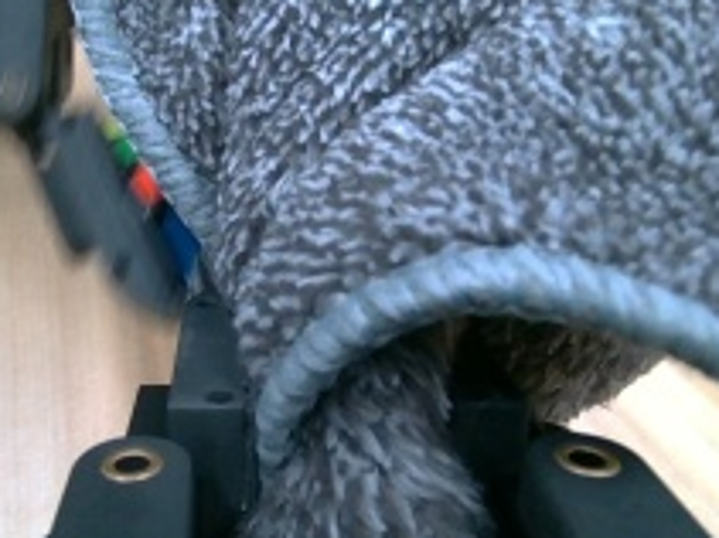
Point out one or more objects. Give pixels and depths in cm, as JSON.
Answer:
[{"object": "grey microfibre cloth", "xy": [553, 171], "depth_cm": 7.3}]

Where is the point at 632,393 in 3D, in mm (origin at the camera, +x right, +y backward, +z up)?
(84, -247, -39)

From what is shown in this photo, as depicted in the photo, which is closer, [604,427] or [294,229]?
[294,229]

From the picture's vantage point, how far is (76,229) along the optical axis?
0.12 metres

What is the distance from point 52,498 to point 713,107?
18.7 centimetres

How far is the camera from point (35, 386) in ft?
0.72

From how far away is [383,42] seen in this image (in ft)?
0.27

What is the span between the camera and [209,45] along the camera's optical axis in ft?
0.29

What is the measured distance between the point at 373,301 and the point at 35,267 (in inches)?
8.71

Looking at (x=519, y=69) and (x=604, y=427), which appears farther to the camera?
(x=604, y=427)

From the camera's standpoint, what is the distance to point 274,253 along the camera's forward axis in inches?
2.99

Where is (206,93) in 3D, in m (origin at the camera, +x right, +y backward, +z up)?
(-0.019, -0.089, 0.021)

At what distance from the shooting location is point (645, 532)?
6.5 centimetres

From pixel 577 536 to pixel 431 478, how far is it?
14mm

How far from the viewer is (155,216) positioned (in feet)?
0.32

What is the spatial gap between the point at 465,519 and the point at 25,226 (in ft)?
0.81

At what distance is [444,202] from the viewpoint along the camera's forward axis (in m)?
0.07
